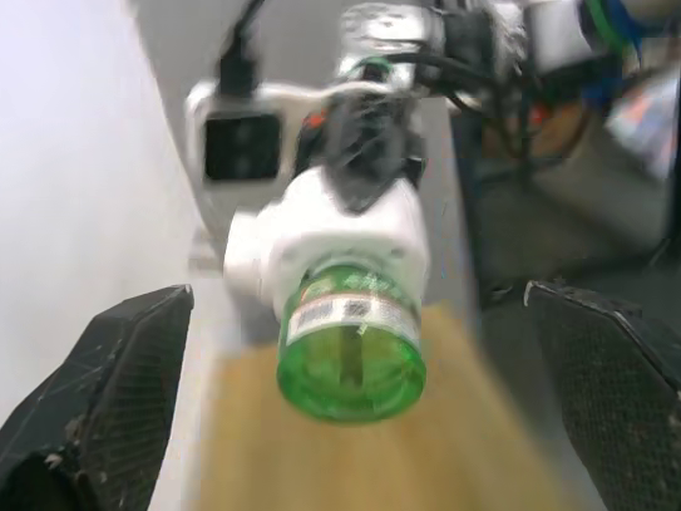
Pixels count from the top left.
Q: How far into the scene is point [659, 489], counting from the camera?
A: 6.7 centimetres
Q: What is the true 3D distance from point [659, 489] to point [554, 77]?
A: 31.2 centimetres
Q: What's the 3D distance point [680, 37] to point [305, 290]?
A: 30.0 centimetres
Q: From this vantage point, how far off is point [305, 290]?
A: 14.2 centimetres
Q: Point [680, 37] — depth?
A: 30.0 centimetres
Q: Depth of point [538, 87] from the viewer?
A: 33.2 centimetres
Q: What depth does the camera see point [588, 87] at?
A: 32.8 centimetres
